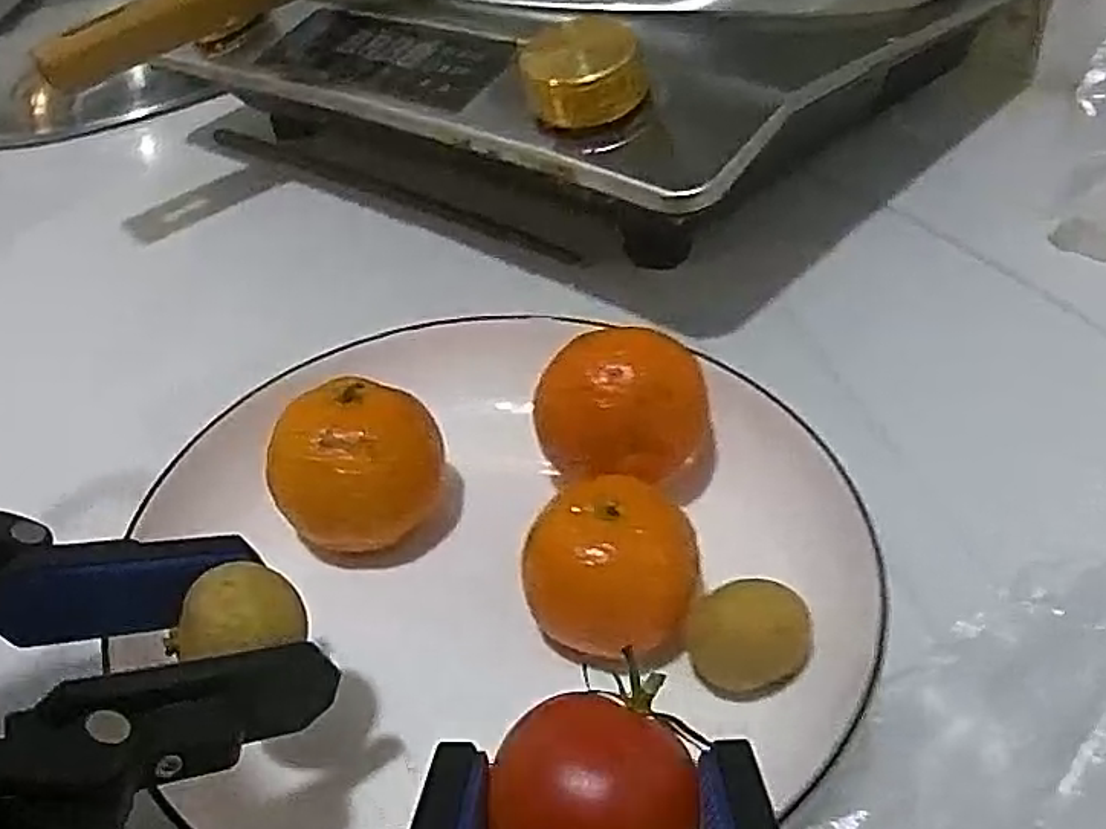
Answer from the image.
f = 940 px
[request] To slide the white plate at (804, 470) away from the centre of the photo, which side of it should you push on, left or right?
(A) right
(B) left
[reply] (B) left
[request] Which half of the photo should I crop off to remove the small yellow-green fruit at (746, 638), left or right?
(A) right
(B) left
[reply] (A) right
